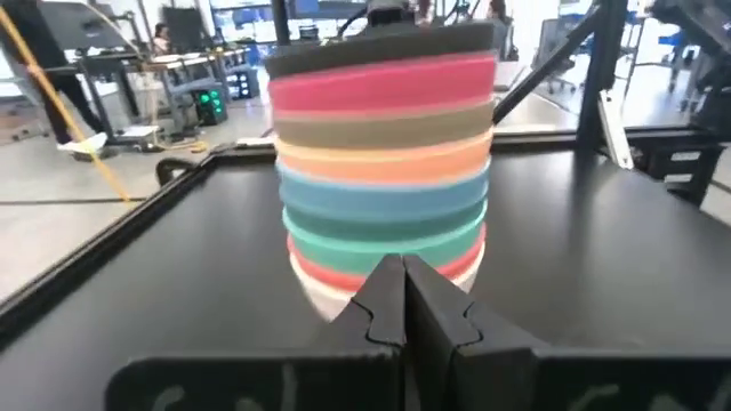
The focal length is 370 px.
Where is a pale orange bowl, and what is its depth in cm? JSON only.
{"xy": [446, 161], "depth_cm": 20.5}
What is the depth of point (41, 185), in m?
3.196
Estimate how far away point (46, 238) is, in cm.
232.0
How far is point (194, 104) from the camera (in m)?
4.751
